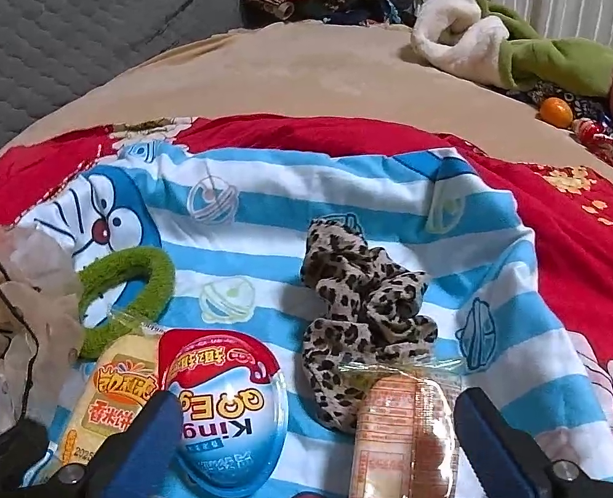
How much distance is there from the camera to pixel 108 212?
246 millimetres

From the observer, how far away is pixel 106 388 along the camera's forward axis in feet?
0.470

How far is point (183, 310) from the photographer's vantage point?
0.693 ft

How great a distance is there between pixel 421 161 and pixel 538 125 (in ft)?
1.477

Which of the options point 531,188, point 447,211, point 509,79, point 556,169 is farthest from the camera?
point 509,79

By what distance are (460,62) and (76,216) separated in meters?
0.776

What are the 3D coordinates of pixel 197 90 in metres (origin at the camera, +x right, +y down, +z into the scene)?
(-0.177, -0.260, 0.559)

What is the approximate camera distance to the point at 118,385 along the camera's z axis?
0.476ft

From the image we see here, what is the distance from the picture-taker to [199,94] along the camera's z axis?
0.538 m

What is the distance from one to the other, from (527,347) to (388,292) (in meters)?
0.071

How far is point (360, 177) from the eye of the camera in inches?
9.25

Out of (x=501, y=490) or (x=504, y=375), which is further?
(x=504, y=375)

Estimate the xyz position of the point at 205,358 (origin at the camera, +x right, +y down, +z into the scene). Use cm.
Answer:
(-3.8, 4.1, 13.4)

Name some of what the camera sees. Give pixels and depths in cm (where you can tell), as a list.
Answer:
- leopard scrunchie (360, 315): 17.0 cm
- clear-wrapped cake (400, 468)
- yellow snack packet (117, 406): 13.7 cm
- green scrunchie (127, 300)

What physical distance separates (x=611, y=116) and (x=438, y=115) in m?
0.329

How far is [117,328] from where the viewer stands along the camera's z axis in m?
0.177

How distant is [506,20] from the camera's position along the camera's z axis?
0.712 metres

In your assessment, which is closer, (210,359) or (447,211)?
(210,359)
